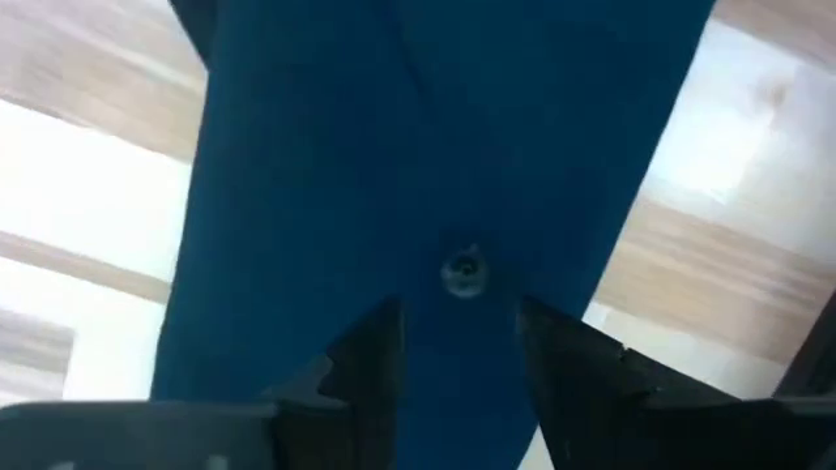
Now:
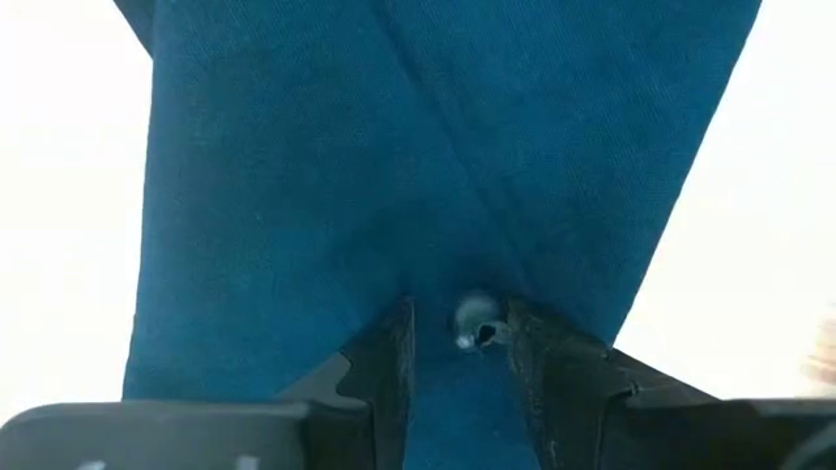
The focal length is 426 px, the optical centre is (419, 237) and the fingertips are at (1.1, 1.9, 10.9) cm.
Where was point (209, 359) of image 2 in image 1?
[236, 335]
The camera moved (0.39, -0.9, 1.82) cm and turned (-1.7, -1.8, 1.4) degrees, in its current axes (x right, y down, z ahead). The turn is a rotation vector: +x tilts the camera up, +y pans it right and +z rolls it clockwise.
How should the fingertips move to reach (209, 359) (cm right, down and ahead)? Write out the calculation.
In image 1: (236, 335)
Lens distortion: small
Without the rotation = (236, 335) rotated by (1.7, 1.8, -1.4) degrees = (255, 325)
Disparity in x = 255 - 209 = 46 px
Pixels from centre = 255 - 419 = -164 px
Depth = (focal length * move right - pixels from centre * move ahead) / disparity = (426 * 0.39 - (-164) * 1.82) / 46 = (166.14 - (-298.48)) / 46 = 464.62 / 46 = 10.1 cm
Right of the camera = (x - centre x) * depth / focal length = (209 - 419) * 10.1 / 426 = -5.0 cm
Down from the camera = (y - centre y) * depth / focal length = (359 - 237) * 10.1 / 426 = 2.9 cm
From the fingertips = (right, down, depth) - fingertips = (-5.0, 2.9, 10.1) - (1.1, 1.9, 10.9) = (-6.1, 1.0, -0.8) cm
Is that point where the fingertips would close? no
